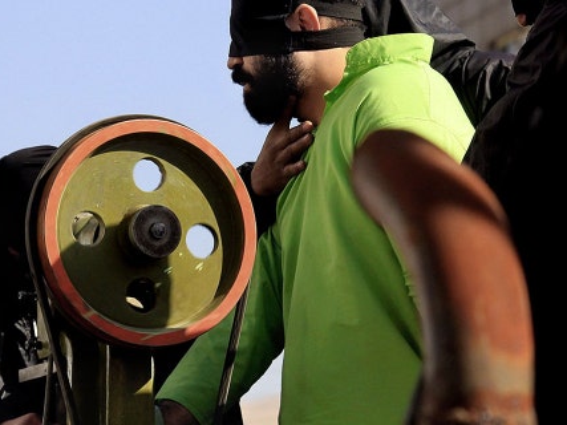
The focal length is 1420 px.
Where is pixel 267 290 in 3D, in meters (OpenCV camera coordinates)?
(-0.03, 0.17, 3.08)

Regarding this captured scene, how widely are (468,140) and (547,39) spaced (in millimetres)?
1112

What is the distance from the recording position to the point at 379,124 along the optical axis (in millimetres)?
2500

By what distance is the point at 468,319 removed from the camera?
1.12 meters

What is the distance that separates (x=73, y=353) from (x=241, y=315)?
13.9 inches

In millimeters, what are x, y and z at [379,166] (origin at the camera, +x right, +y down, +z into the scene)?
(87, -42, 1291)

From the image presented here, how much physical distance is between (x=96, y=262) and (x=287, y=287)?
1.27 ft

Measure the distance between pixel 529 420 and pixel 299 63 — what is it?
7.59 ft

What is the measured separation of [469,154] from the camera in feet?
4.76

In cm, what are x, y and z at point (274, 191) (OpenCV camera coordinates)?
(-2, -5, 325)

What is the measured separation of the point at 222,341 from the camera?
3035mm

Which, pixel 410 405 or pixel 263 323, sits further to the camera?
pixel 263 323

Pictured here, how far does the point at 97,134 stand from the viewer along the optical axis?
9.34 feet

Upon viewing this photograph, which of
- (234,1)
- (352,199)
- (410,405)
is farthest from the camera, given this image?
(234,1)

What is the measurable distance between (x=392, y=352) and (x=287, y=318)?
0.32m

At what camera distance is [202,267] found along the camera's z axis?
2940 millimetres

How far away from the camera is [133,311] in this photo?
2850mm

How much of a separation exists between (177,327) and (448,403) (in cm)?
180

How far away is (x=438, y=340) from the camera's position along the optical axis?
3.71ft

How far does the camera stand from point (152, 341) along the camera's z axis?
9.29ft

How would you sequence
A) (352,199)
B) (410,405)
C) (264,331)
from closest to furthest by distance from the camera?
(410,405) → (352,199) → (264,331)

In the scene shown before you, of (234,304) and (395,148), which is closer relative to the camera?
(395,148)

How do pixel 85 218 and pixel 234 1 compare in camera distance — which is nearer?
pixel 85 218
